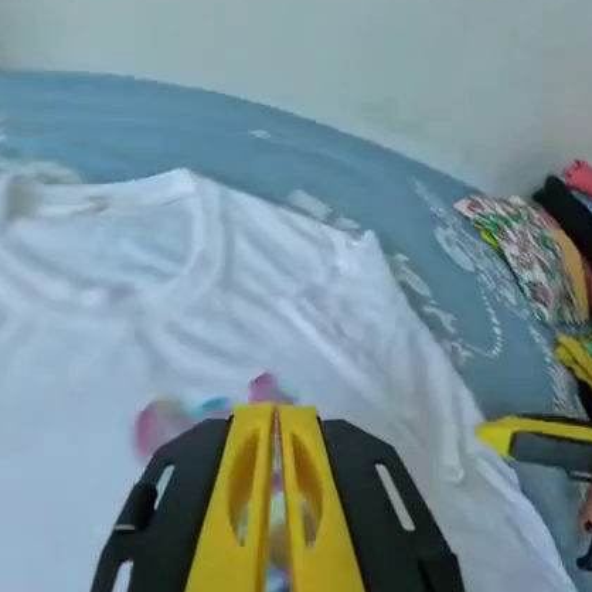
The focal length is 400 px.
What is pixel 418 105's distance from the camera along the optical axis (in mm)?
925

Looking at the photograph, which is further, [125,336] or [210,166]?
[210,166]

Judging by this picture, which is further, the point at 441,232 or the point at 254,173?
the point at 441,232

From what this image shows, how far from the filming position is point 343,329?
0.416 metres

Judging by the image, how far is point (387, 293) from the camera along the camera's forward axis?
0.500 metres

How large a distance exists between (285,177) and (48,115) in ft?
1.109

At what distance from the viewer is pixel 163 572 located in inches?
2.32

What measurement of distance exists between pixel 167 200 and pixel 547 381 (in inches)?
25.25

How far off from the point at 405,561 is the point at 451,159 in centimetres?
117.9

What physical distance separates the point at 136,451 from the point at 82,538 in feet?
0.226

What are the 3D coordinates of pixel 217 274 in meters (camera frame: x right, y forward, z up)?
(-0.075, 0.386, 0.023)

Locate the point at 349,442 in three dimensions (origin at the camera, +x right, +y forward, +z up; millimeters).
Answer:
(14, 99, -38)

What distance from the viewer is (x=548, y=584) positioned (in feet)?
1.010

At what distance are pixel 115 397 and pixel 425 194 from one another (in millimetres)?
786

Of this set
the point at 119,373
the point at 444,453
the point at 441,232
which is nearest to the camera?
the point at 119,373

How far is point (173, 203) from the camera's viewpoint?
422mm

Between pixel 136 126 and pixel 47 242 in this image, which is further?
pixel 136 126

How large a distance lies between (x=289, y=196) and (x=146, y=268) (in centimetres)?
26.9

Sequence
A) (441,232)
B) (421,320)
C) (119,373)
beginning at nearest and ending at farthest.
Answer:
1. (119,373)
2. (421,320)
3. (441,232)

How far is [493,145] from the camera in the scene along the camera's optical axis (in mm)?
1091

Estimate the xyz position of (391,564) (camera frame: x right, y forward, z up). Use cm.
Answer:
(2.0, 6.3, -5.0)

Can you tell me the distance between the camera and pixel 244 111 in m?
0.705

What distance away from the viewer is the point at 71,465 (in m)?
0.211
